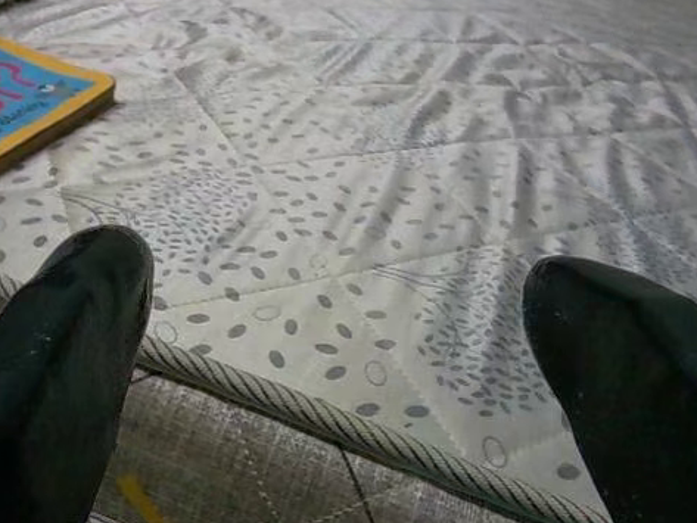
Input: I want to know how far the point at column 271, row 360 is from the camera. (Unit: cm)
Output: 22.1
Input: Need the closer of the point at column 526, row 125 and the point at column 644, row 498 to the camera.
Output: point at column 644, row 498
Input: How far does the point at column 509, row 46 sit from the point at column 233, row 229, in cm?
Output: 43.6
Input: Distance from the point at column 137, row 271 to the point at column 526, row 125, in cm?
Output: 39.8
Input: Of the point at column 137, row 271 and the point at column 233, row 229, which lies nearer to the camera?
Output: point at column 137, row 271
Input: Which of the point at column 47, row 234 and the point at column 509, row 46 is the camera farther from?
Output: point at column 509, row 46
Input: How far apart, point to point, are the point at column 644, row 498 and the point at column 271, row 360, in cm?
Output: 16.0
